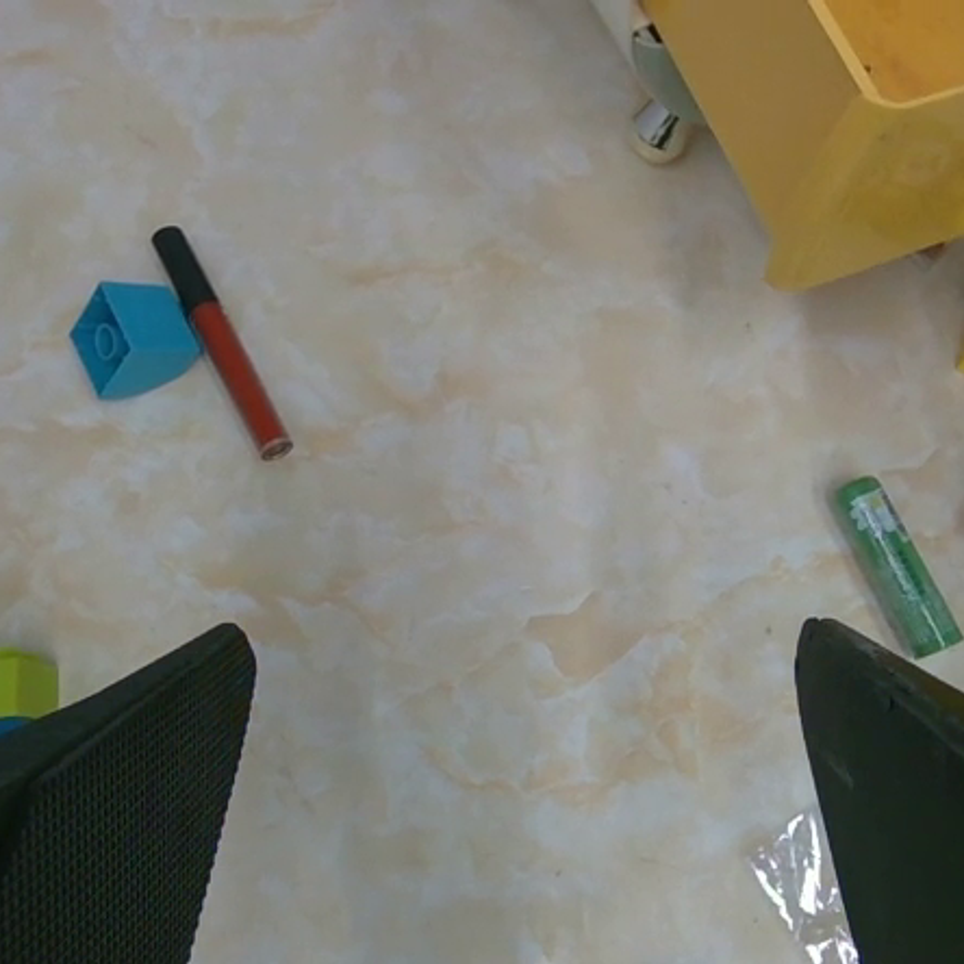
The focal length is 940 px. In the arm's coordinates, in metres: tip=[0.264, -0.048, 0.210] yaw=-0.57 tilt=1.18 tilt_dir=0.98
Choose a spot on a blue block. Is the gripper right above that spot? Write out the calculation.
Blue block: at (133, 337)
Going straight down, the gripper lands at: (505, 743)
Error right in the picture ≈ -0.136 m
Error up in the picture ≈ 0.140 m
Picture right, in the arm's axes = (cos(yaw), sin(yaw)) = (cos(-0.57), sin(-0.57)) = (0.842, -0.540)
Picture up, in the arm's axes = (-sin(yaw), cos(yaw)) = (0.540, 0.842)
Move = error right * picture right + error up * picture up = -0.136 * (0.842, -0.540) + 0.140 * (0.540, 0.842) = (-0.039, 0.191) m
Goal = tip + move = (0.264, -0.048) + (-0.039, 0.191) = (0.225, 0.143) m
Distance to move = sqrt((-0.039)^2 + 0.191^2) = 0.195 m
Lined up (within 0.02 m)? 0.195 >= 0.02, so no
